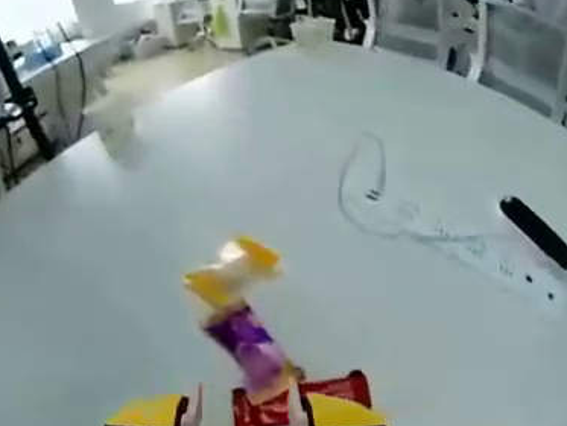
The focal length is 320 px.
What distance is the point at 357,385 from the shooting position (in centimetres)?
20.2

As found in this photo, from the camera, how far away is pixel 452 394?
19.6 cm

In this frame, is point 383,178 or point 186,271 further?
point 383,178

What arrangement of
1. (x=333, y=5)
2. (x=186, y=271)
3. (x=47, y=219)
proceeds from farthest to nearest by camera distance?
1. (x=333, y=5)
2. (x=47, y=219)
3. (x=186, y=271)

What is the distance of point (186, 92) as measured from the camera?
61.9 cm

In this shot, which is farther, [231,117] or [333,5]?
[333,5]

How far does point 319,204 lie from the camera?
350mm

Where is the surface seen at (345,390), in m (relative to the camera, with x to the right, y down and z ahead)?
(0.046, 0.121, 0.198)

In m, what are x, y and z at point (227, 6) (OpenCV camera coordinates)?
(-0.552, -2.363, 3.103)

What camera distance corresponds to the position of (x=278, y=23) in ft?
10.739

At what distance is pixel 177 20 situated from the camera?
355.3 centimetres

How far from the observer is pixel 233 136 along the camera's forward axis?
18.37 inches

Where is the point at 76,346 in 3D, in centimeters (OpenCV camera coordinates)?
(-18.4, 11.7, 22.8)

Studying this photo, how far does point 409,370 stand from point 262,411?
0.116 meters

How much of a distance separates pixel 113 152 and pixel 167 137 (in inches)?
3.69

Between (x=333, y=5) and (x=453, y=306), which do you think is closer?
(x=453, y=306)

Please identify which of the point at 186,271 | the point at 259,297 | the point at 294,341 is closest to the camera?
the point at 294,341

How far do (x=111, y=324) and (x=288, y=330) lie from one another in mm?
158

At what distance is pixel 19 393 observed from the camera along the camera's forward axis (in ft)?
0.611

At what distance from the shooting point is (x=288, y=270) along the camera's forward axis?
0.947ft

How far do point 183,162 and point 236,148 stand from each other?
7.6 centimetres

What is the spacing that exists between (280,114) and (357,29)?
3.873 meters

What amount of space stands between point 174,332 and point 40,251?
226mm
